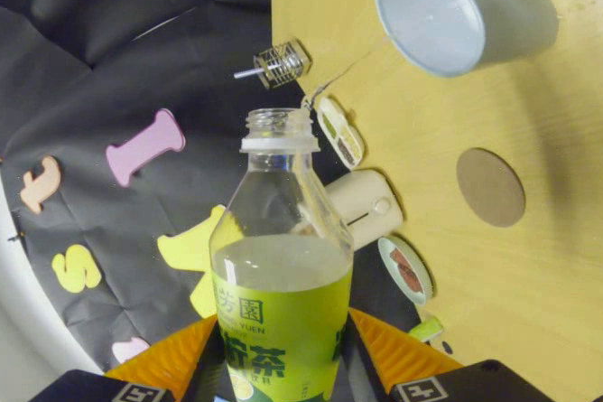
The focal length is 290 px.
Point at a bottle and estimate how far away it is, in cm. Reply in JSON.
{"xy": [281, 237], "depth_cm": 10.2}
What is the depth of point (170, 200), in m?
0.839
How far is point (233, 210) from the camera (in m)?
0.112
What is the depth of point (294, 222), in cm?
10.4
